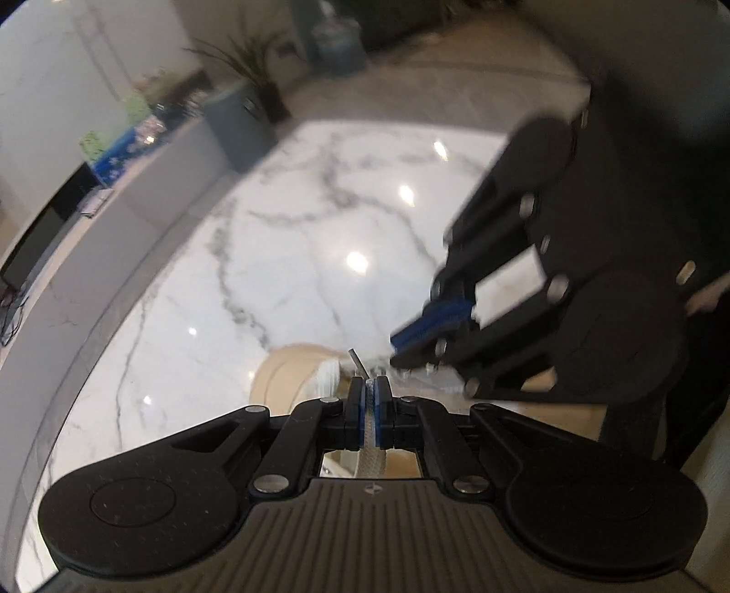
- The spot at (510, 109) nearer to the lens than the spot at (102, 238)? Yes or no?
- no
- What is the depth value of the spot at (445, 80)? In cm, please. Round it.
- 149 cm
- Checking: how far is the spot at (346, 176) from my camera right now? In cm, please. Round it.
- 45 cm
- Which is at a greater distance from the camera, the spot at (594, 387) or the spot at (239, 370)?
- the spot at (239, 370)
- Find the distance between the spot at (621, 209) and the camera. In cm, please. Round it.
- 8 cm
